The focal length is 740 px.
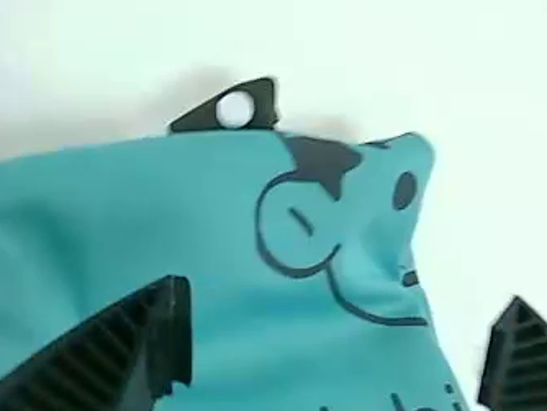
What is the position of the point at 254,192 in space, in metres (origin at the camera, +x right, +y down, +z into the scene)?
(-0.005, -0.004, 0.200)

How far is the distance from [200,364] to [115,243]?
0.04m

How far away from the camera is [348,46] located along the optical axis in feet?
0.83

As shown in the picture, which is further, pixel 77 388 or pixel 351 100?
pixel 351 100

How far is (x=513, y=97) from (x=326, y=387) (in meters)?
0.13

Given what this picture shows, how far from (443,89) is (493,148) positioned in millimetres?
27

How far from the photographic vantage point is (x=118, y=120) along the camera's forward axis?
23.4 centimetres

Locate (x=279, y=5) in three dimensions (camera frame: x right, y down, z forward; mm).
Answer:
(2, -68, 251)

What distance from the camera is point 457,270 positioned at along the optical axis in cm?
25.3

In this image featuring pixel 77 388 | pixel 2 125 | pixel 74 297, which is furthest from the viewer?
pixel 2 125

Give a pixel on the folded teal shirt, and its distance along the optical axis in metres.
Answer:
(100, 246), 0.187 metres

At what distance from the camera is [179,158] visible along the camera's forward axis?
0.640 feet

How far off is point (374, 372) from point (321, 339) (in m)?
0.02

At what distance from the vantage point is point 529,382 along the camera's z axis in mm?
105

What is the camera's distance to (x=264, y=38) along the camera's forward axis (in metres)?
0.25

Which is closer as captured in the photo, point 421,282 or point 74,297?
point 74,297

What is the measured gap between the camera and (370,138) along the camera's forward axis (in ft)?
0.83

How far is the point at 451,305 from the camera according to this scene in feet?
0.82
